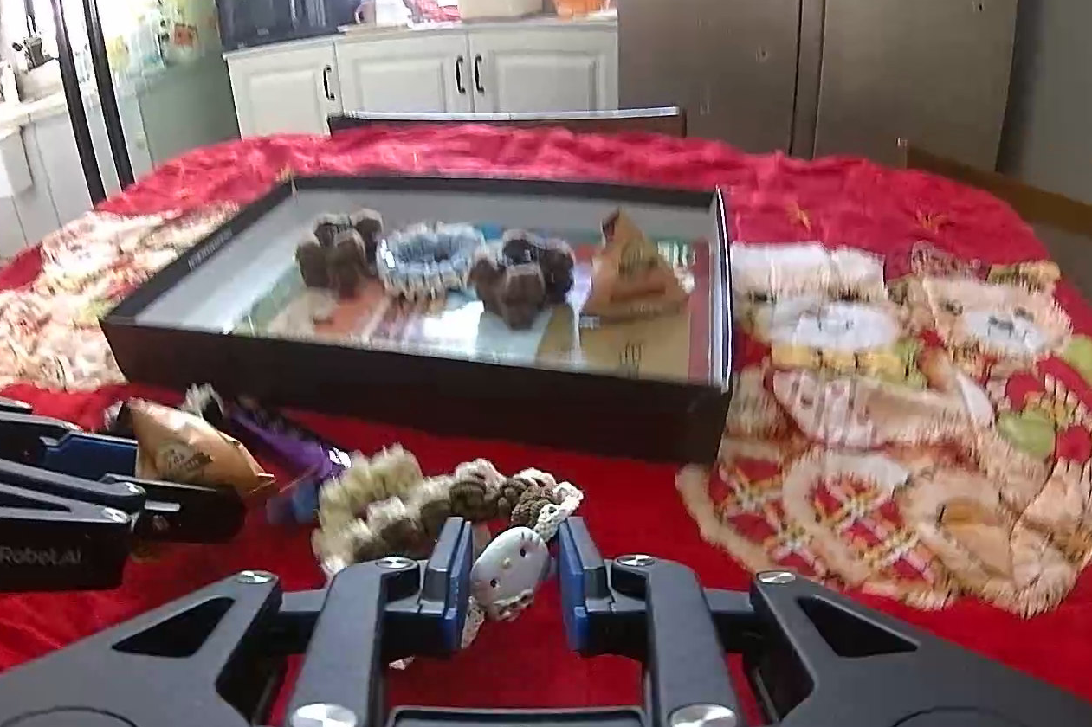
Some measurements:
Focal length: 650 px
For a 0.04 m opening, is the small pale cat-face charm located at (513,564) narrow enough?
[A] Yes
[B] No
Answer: A
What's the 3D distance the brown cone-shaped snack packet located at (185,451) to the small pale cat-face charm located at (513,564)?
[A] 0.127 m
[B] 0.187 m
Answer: A
